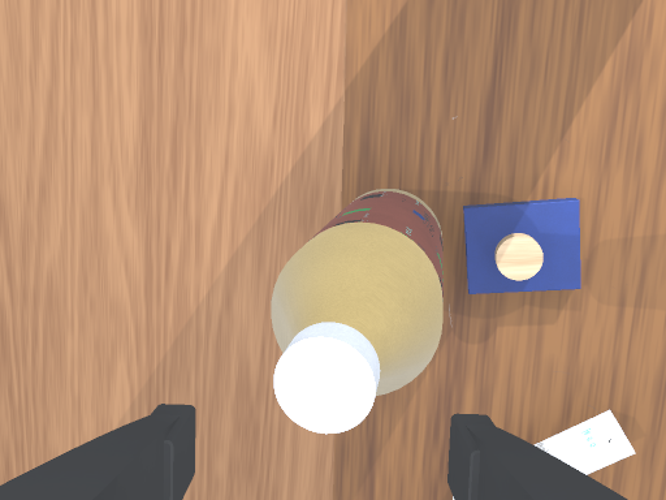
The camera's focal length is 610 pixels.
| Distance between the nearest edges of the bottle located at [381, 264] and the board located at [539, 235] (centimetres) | 1.3 centimeters |
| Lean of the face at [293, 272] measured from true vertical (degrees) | 26° |
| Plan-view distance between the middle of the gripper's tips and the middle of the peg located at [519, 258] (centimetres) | 7.3 centimeters |
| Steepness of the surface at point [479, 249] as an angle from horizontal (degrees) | 0° |
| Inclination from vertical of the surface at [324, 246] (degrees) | 26° |
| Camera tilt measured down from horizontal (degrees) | 74° |
